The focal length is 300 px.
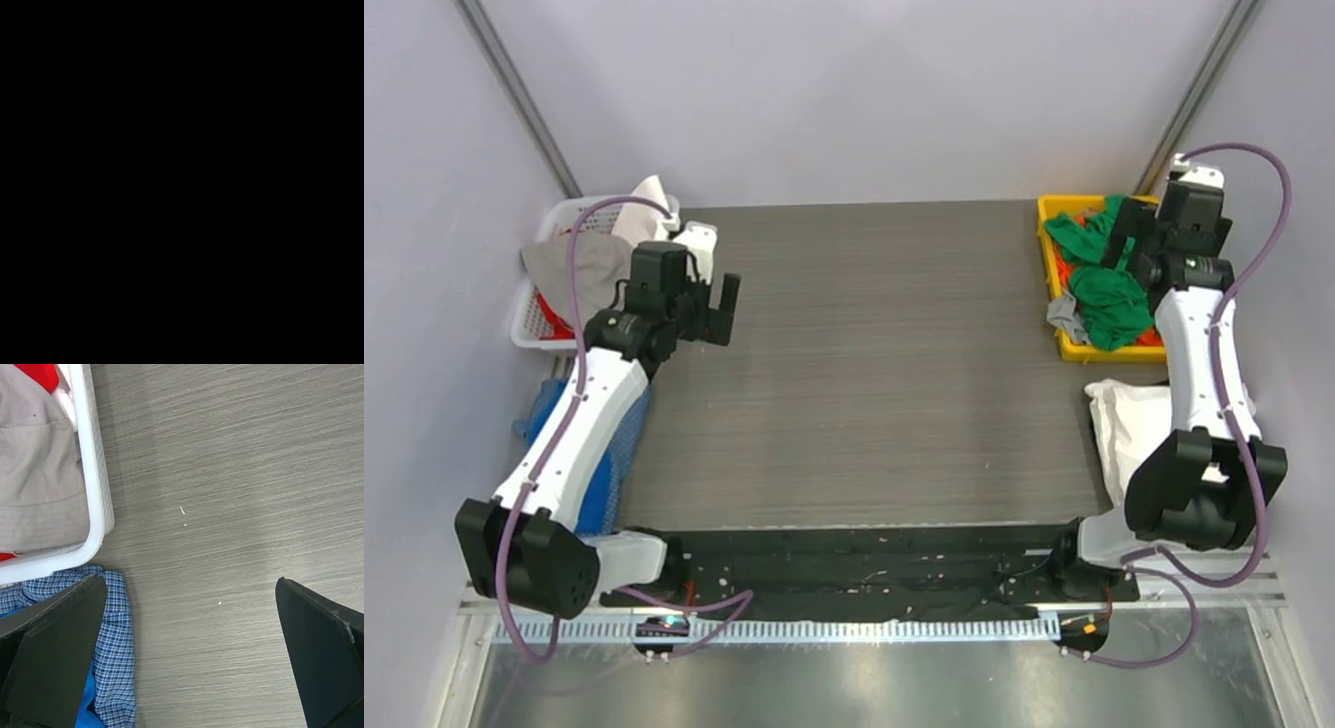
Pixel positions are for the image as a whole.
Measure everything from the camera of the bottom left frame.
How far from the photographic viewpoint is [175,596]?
0.365m

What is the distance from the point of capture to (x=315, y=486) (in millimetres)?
327

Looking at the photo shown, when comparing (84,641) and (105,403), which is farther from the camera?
(105,403)

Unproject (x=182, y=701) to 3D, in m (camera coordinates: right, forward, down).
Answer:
(0.001, 0.363, 0.191)

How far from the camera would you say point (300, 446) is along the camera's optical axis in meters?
0.331

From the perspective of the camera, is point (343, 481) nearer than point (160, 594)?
Yes

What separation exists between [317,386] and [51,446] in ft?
0.973

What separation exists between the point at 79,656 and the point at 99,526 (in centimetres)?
16.8

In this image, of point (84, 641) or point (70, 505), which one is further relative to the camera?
point (70, 505)

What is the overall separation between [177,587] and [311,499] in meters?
0.186

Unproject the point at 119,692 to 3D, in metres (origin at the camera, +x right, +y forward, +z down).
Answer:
(-0.073, 0.351, 0.172)

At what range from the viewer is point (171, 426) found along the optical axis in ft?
1.197

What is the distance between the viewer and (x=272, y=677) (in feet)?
1.112

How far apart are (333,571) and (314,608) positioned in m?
0.253

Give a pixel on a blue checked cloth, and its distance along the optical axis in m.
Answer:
(117, 645), 0.339 m

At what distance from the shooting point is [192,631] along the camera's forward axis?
36.0 cm

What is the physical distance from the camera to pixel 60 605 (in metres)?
0.106

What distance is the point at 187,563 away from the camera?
361 mm
